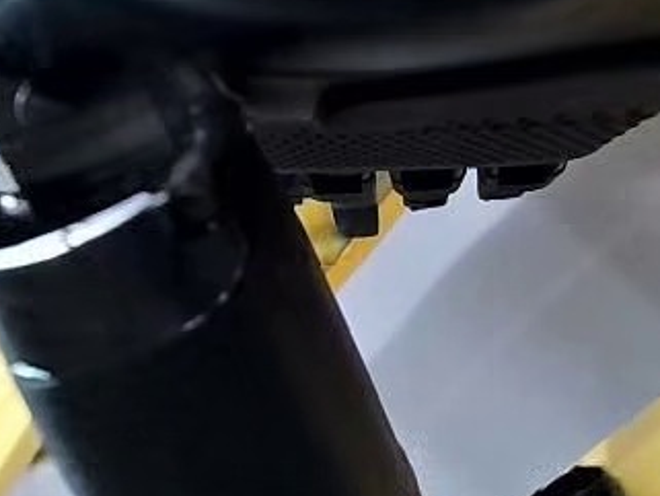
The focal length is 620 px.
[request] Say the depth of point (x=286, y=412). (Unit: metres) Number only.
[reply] 0.061
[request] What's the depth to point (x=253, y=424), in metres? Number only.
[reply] 0.060
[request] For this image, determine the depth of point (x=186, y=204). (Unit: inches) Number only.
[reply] 2.2
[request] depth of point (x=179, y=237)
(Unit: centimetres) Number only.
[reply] 5.6
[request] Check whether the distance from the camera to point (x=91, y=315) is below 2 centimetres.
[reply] No
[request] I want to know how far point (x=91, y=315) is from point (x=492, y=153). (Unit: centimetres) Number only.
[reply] 4.8
